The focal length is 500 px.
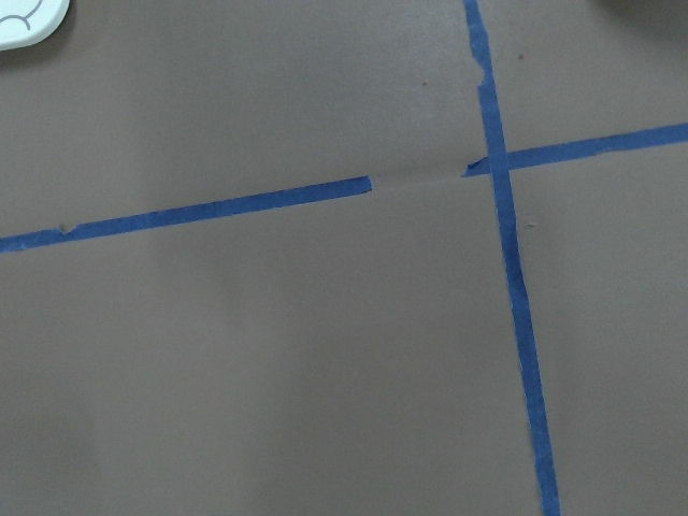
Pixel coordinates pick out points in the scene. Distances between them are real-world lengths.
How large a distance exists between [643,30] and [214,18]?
246mm

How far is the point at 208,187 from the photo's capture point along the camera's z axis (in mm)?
300

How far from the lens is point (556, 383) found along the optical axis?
270mm

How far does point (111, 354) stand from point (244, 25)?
21.6 cm

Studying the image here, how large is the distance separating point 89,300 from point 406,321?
0.19m

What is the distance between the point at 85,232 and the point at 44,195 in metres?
0.04

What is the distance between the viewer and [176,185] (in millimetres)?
302

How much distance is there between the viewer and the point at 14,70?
31.9 cm

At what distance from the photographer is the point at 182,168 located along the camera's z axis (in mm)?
302

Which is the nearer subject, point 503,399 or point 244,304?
point 503,399

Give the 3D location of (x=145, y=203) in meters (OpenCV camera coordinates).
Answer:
(-0.122, -0.032, 0.304)

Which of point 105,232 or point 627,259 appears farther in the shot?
point 105,232

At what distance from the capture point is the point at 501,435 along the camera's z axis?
0.895 ft

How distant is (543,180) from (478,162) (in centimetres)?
3.6

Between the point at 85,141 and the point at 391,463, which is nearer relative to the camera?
the point at 391,463

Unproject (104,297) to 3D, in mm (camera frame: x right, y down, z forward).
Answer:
(-148, 25, 305)

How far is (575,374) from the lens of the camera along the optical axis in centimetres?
26.9

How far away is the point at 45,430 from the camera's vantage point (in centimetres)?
30.7

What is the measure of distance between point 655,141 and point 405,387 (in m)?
0.19

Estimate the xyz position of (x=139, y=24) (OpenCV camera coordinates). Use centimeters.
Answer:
(-12.9, -14.5, 31.0)

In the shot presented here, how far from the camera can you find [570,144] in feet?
0.90
